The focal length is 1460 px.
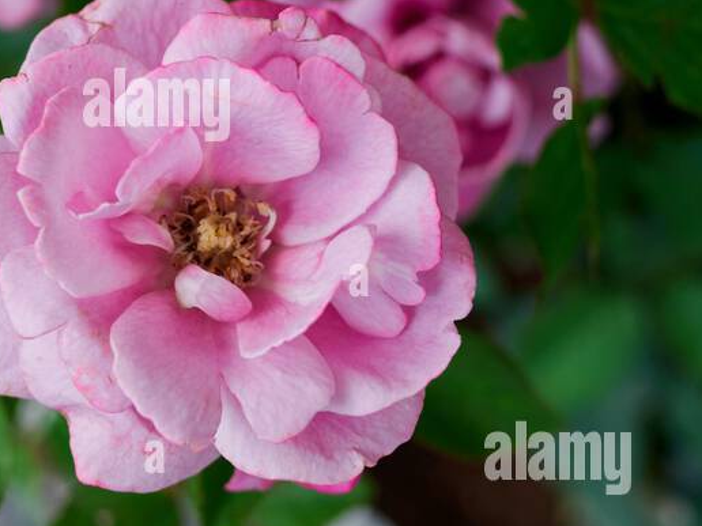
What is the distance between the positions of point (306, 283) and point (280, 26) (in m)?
0.05

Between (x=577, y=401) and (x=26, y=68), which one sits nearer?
(x=26, y=68)

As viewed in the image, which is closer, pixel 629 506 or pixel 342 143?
pixel 342 143

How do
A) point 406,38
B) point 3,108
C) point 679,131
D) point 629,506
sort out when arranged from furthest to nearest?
1. point 629,506
2. point 679,131
3. point 406,38
4. point 3,108

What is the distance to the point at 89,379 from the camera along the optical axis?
26cm

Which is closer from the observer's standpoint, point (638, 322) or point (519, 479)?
point (638, 322)

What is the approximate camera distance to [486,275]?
2.01ft

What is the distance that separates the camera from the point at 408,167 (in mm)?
271

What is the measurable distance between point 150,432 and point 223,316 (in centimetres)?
3

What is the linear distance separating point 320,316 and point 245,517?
106 mm

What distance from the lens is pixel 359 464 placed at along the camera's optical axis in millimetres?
269

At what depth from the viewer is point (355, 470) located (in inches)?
10.6

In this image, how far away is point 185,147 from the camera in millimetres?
271

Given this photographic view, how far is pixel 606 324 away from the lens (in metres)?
0.61

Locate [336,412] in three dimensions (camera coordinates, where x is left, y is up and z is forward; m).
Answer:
(0.00, -0.03, 0.27)

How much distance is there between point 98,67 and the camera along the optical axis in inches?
10.3

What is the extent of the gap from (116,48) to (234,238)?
0.05 m

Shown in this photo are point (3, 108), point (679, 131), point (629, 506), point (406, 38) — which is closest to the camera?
point (3, 108)

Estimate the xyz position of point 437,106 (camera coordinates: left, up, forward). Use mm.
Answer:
(-17, 31, 292)

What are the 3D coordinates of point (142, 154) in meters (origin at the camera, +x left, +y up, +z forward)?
(0.04, 0.02, 0.27)

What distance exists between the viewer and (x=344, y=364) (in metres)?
0.27

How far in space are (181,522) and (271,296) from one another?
13 centimetres

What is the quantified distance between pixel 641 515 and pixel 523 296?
150 mm
